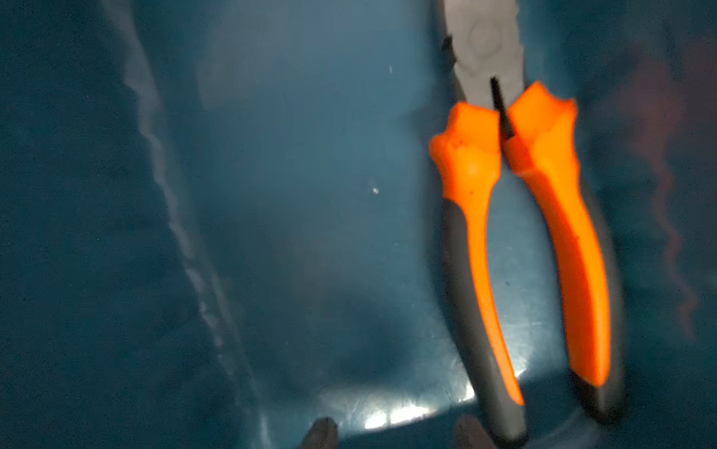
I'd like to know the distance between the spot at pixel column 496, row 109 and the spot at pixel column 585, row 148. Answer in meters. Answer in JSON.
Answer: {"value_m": 0.034}
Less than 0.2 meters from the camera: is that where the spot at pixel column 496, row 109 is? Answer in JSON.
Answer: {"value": true}
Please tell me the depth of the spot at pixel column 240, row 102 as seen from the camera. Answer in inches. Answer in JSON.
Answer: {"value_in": 4.9}
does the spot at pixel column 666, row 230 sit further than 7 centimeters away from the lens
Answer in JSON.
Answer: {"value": true}
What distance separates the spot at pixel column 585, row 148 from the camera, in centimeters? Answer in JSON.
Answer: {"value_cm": 10.7}
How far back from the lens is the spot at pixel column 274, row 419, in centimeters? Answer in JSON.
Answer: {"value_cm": 12.5}
